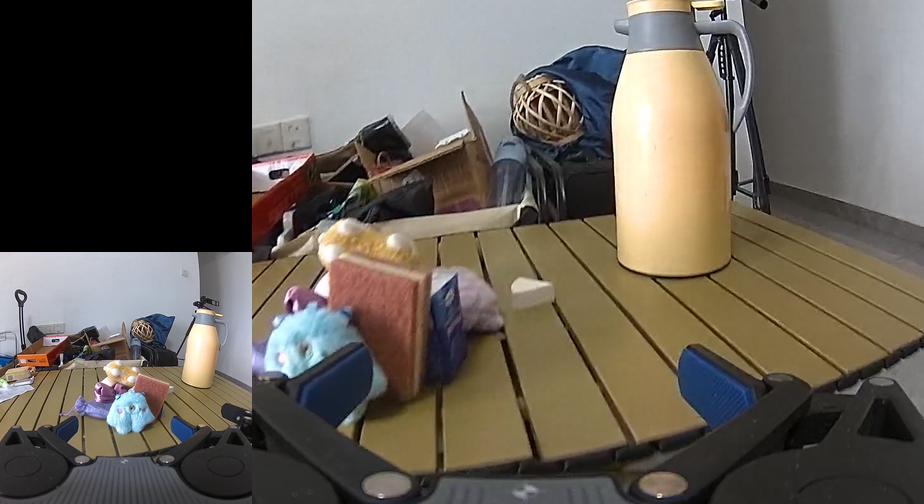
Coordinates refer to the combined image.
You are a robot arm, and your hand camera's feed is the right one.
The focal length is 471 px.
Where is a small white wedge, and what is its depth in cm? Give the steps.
Position in the image: (533, 293)
Edges: (510, 293), (554, 293)
Size in the image = 554 - 510 = 44 px
Real size ≈ 4.5 cm
Depth = focal length · real size / size in the image = 471 · 4.5 / 44 = 48.2 cm
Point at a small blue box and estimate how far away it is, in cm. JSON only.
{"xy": [447, 328], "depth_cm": 35.1}
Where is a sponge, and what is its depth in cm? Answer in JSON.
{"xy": [385, 325], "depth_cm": 31.0}
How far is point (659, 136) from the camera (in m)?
0.473
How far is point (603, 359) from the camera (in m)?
0.367
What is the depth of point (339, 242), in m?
0.418
